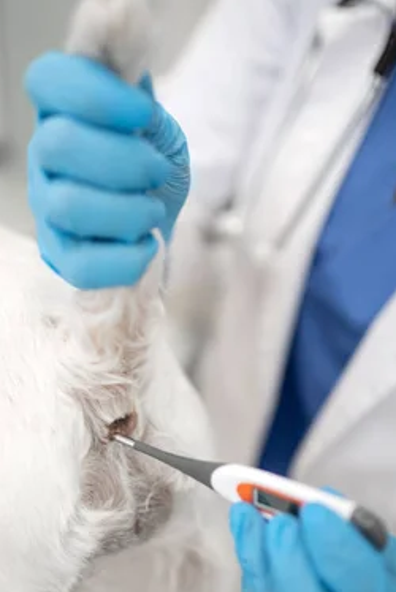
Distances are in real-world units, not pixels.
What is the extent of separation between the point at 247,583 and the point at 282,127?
638 mm

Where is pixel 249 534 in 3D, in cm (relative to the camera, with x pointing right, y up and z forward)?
(3, -15, 41)

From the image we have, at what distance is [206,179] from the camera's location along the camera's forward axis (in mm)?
977

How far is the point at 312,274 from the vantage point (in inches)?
31.7

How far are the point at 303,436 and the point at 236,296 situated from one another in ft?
0.74

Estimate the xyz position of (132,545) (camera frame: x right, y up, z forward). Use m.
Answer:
(-0.05, -0.19, 0.49)

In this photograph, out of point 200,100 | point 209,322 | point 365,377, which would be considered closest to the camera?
point 365,377

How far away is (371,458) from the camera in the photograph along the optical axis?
28.5 inches

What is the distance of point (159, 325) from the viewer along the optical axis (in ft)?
1.54

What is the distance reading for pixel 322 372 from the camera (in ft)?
2.61

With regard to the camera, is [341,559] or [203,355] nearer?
[341,559]

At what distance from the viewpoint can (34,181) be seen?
461mm

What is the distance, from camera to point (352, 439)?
2.42 feet

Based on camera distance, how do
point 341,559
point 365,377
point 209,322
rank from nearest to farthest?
point 341,559 < point 365,377 < point 209,322

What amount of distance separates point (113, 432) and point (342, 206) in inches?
17.7

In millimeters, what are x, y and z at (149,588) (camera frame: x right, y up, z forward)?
(-46, -282, 641)

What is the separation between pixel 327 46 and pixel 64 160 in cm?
52

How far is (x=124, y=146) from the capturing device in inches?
15.8

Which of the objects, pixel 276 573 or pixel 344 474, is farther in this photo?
pixel 344 474

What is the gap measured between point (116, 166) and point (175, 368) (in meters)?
0.18

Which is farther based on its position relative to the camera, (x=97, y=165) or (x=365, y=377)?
(x=365, y=377)

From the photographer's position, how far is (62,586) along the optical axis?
0.44m

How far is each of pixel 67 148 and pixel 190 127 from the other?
1.83 feet
